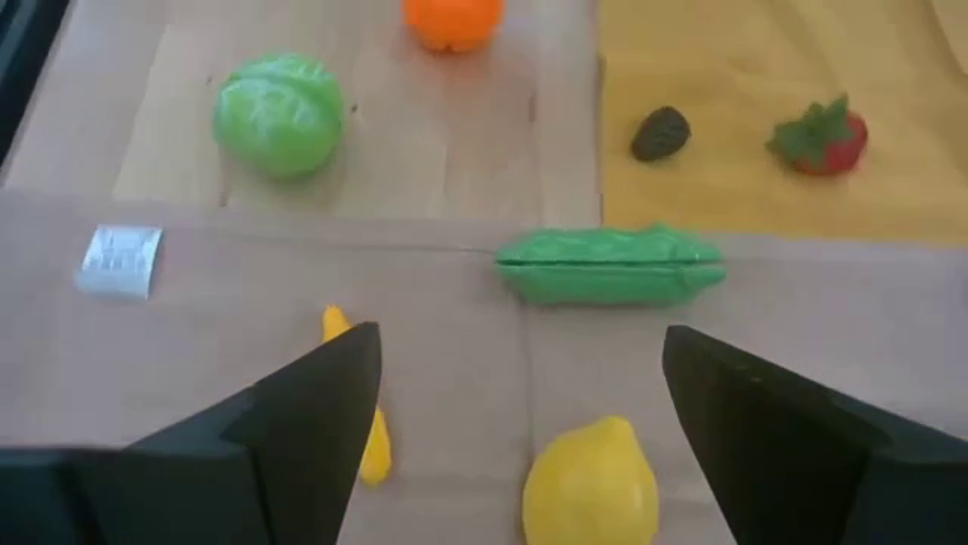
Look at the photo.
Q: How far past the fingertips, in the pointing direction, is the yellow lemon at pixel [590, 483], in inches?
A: 1.0 inches.
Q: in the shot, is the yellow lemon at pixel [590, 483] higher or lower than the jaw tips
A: Lower.
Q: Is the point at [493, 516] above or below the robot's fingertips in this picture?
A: Below.
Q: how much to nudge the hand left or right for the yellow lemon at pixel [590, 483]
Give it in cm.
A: Right by 2.4 centimetres.
